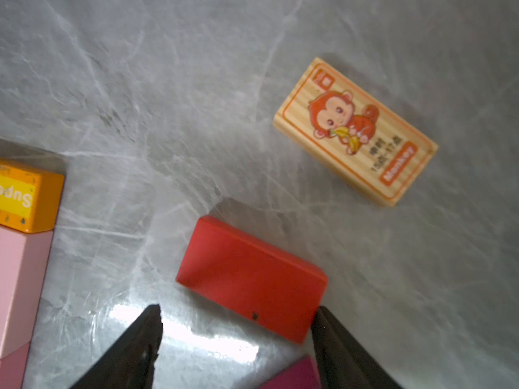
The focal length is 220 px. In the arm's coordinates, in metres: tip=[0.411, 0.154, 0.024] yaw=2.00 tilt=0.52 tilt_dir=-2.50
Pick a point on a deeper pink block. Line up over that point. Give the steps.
Deeper pink block: pixel (300, 376)
Going straight down, the gripper lands at: (238, 318)
Error right in the image ≈ 0.028 m
Error up in the image ≈ -0.027 m
Image right, in the arm's axes = (cos(yaw), sin(yaw)) = (cos(2.00), sin(2.00)) = (-0.416, 0.909)
Image up, in the arm's axes = (-sin(yaw), cos(yaw)) = (-0.909, -0.416)
Move = error right × image right + error up × image up = 0.028 × (-0.416, 0.909) + (-0.027) × (-0.909, -0.416) = (0.013, 0.037) m
Target = tip + move = (0.411, 0.154) + (0.013, 0.037) = (0.424, 0.191) m
Length of the move = √(0.013² + 0.037²) = 0.039 m
Lined up before moving (within 0.02 m)? 0.039 ≥ 0.02, so no
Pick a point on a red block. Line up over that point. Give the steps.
Red block: pixel (257, 280)
Going straight down, the gripper lands at: (238, 318)
Error right in the image ≈ 0.008 m
Error up in the image ≈ 0.016 m
Image right, in the arm's axes = (cos(yaw), sin(yaw)) = (cos(2.00), sin(2.00)) = (-0.416, 0.909)
Image up, in the arm's axes = (-sin(yaw), cos(yaw)) = (-0.909, -0.416)
Move = error right × image right + error up × image up = 0.008 × (-0.416, 0.909) + 0.016 × (-0.909, -0.416) = (-0.018, 0.001) m
Target = tip + move = (0.411, 0.154) + (-0.018, 0.001) = (0.393, 0.155) m
Length of the move = √((-0.018)² + 0.001²) = 0.018 m
Lined up before moving (within 0.02 m)? 0.018 < 0.02, so yes
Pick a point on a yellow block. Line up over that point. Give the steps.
Yellow block: pixel (8, 192)
Going straight down, the gripper lands at: (238, 318)
Error right in the image ≈ -0.113 m
Error up in the image ≈ 0.052 m
Image right, in the arm's axes = (cos(yaw), sin(yaw)) = (cos(2.00), sin(2.00)) = (-0.416, 0.909)
Image up, in the arm's axes = (-sin(yaw), cos(yaw)) = (-0.909, -0.416)
Move = error right × image right + error up × image up = -0.113 × (-0.416, 0.909) + 0.052 × (-0.909, -0.416) = (0.000, -0.124) m
Target = tip + move = (0.411, 0.154) + (0.000, -0.124) = (0.411, 0.030) m
Length of the move = √(0.000² + (-0.124)²) = 0.124 m
Lined up before moving (within 0.02 m)? 0.124 ≥ 0.02, so no
